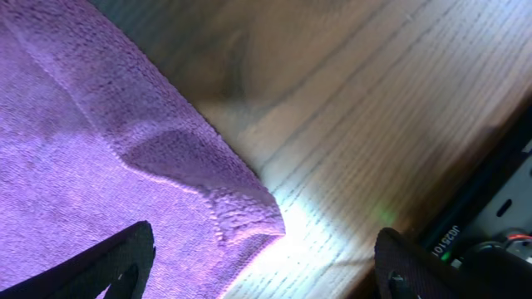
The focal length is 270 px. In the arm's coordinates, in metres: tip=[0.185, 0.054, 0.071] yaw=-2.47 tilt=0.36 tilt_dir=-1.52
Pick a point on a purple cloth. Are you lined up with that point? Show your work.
Purple cloth: at (117, 160)
Where the gripper would land: (237, 186)
Error right in the image ≈ -0.072 m
Error up in the image ≈ 0.017 m
Image right, in the arm's axes = (cos(yaw), sin(yaw)) = (cos(-2.47), sin(-2.47)) = (-0.783, -0.622)
Image up, in the arm's axes = (-sin(yaw), cos(yaw)) = (0.622, -0.783)
Move = error right * image right + error up * image up = -0.072 * (-0.783, -0.622) + 0.017 * (0.622, -0.783) = (0.067, 0.031) m
New position = tip + move = (0.185, 0.054) + (0.067, 0.031) = (0.252, 0.085) m
Length of the move = sqrt(0.067^2 + 0.031^2) = 0.074 m
Lined up (within 0.02 m)? 0.074 >= 0.02, so no
